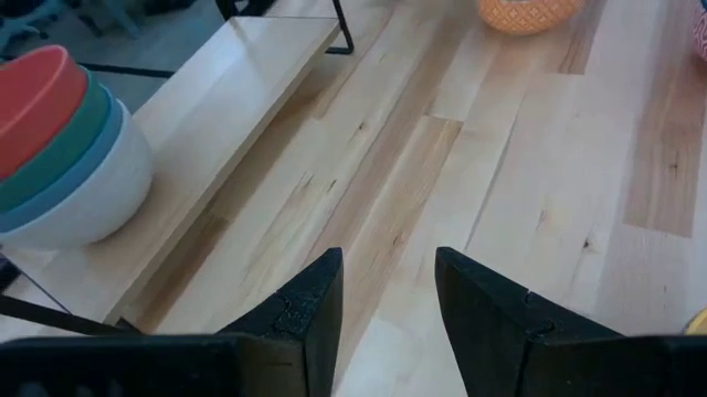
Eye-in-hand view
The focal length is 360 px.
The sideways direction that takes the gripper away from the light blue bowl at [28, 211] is right.
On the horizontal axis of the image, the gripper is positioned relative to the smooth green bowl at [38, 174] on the right.
